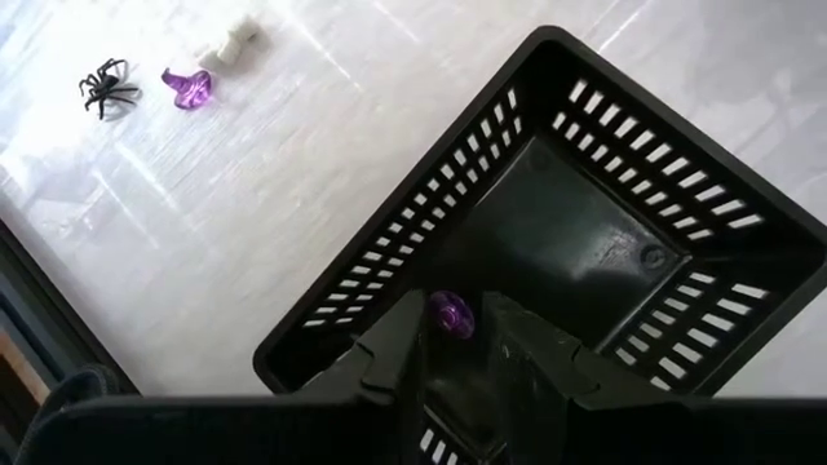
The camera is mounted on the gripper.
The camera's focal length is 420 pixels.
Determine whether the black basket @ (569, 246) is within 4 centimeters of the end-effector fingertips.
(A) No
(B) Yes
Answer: A
